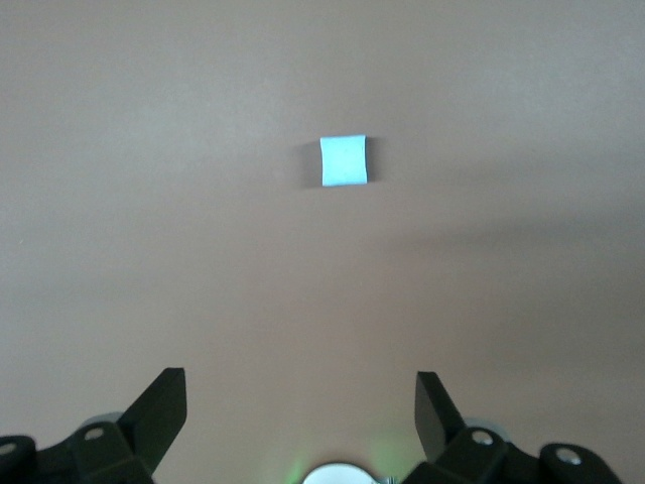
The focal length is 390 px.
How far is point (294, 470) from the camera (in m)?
0.70
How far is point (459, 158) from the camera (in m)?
0.55
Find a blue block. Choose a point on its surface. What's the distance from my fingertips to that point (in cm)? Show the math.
Where the fingertips would meet: at (301, 394), depth ~ 16.4 cm
Blue block: at (344, 151), depth ~ 53.6 cm
Forward = object depth - fingertip depth = 53.6 - 16.4 = 37.2 cm
Right of the fingertips ~ 3.6 cm
Down from the fingertips ~ -19.2 cm
Straight-line distance = sqrt(forward**2 + right**2 + down**2) = sqrt(37.2**2 + 3.6**2 + (-19.2)**2) = 42.0 cm
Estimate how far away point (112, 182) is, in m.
0.59
